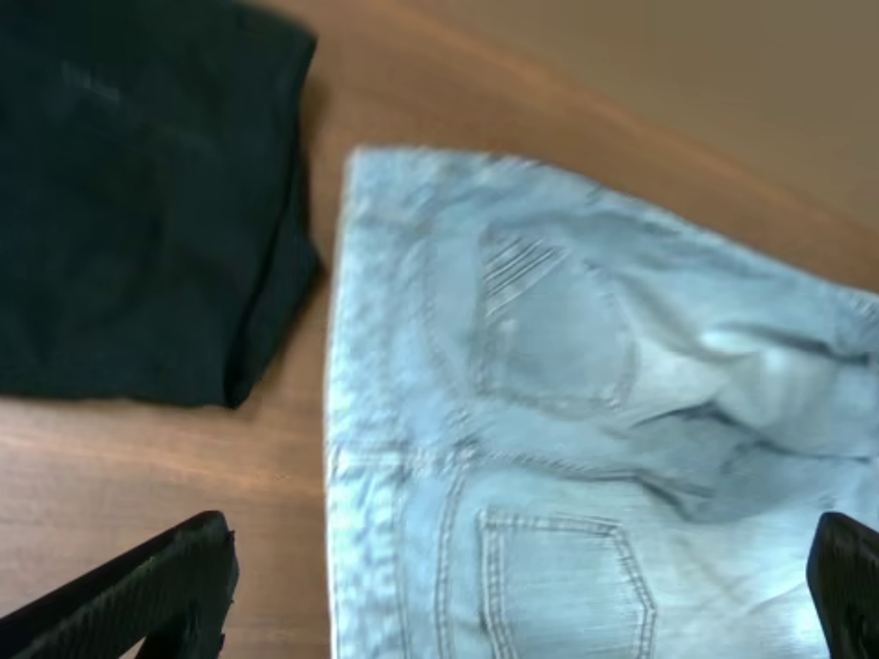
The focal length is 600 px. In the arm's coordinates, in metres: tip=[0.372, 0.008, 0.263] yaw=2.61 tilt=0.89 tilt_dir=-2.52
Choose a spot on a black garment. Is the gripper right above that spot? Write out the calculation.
Black garment: pixel (129, 262)
Going straight down, the gripper lands at: (300, 535)
Gap right in the picture ≈ -0.104 m
Gap up in the picture ≈ 0.129 m
Picture right, in the arm's axes = (cos(yaw), sin(yaw)) = (cos(2.61), sin(2.61)) = (-0.862, 0.507)
Picture up, in the arm's axes = (-sin(yaw), cos(yaw)) = (-0.507, -0.862)
Move = gap right · picture right + gap up · picture up = -0.104 · (-0.862, 0.507) + 0.129 · (-0.507, -0.862) = (0.024, -0.164) m
Goal = tip + move = (0.372, 0.008) + (0.024, -0.164) = (0.396, -0.156) m
Distance to move = √(0.024² + (-0.164)²) = 0.166 m
Lined up (within 0.02 m)? 0.166 ≥ 0.02, so no
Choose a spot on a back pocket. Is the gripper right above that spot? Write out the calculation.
Back pocket: pixel (568, 606)
Going straight down, the gripper lands at: (300, 535)
Gap right in the picture ≈ 0.164 m
Gap up in the picture ≈ -0.040 m
Picture right, in the arm's axes = (cos(yaw), sin(yaw)) = (cos(2.61), sin(2.61)) = (-0.862, 0.507)
Picture up, in the arm's axes = (-sin(yaw), cos(yaw)) = (-0.507, -0.862)
Move = gap right · picture right + gap up · picture up = 0.164 · (-0.862, 0.507) + (-0.040) · (-0.507, -0.862) = (-0.121, 0.118) m
Goal = tip + move = (0.372, 0.008) + (-0.121, 0.118) = (0.251, 0.126) m
Distance to move = √((-0.121)² + 0.118²) = 0.169 m
Lined up (within 0.02 m)? 0.169 ≥ 0.02, so no
